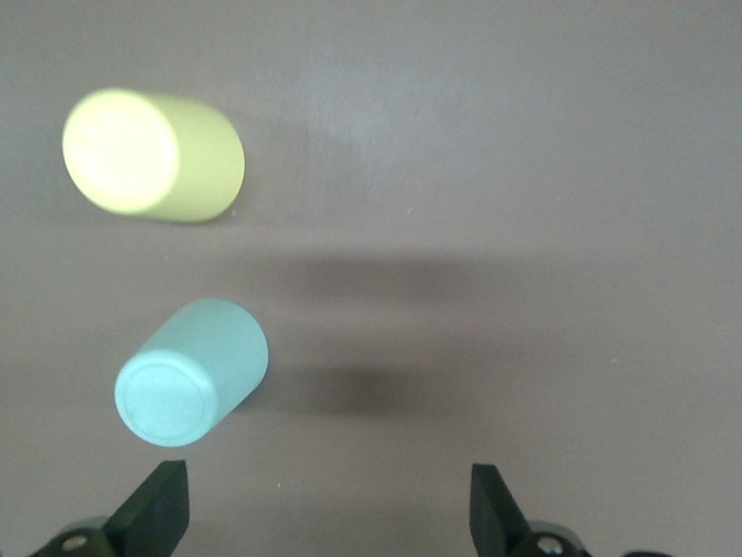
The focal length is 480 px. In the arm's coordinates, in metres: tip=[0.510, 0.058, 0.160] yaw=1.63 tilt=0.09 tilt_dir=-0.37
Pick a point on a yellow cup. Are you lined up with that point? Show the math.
Yellow cup: at (157, 156)
Spot straight below the gripper: (357, 339)
Gap right in the image ≈ -0.088 m
Gap up in the image ≈ 0.114 m
Image right, in the arm's axes = (cos(yaw), sin(yaw)) = (cos(1.63), sin(1.63)) = (-0.059, 0.998)
Image up, in the arm's axes = (-sin(yaw), cos(yaw)) = (-0.998, -0.059)
Move = gap right · image right + gap up · image up = -0.088 · (-0.059, 0.998) + 0.114 · (-0.998, -0.059) = (-0.109, -0.095) m
Goal = tip + move = (0.510, 0.058) + (-0.109, -0.095) = (0.401, -0.037) m
Distance to move = √((-0.109)² + (-0.095)²) = 0.145 m
Lined up (within 0.02 m)? 0.145 ≥ 0.02, so no
